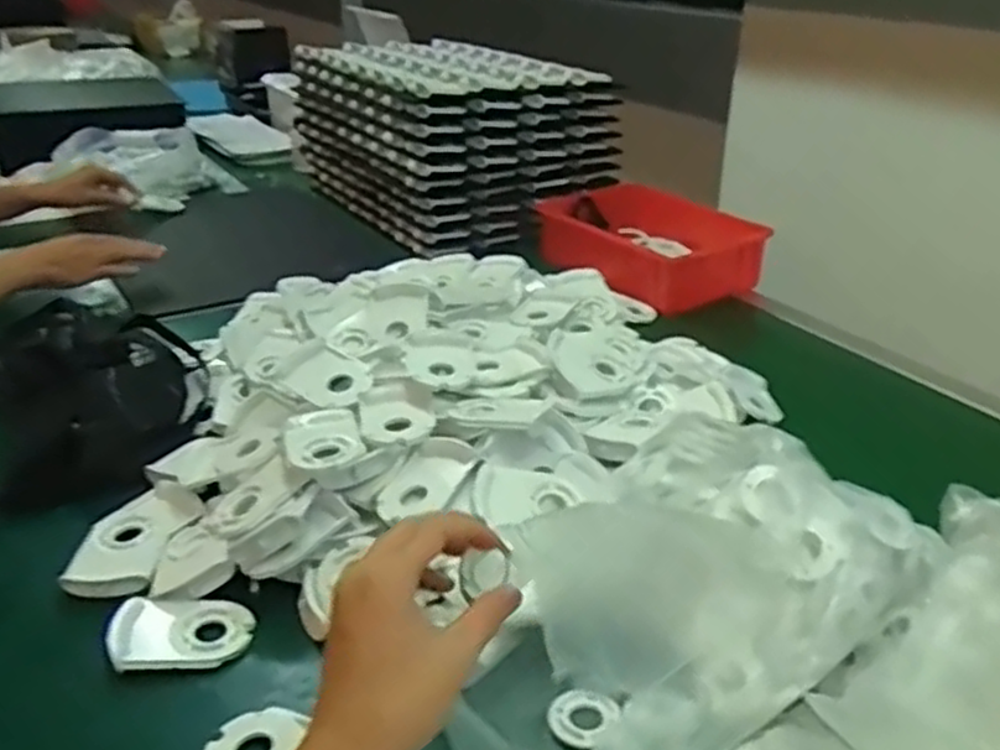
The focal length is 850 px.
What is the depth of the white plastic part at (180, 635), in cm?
55.8
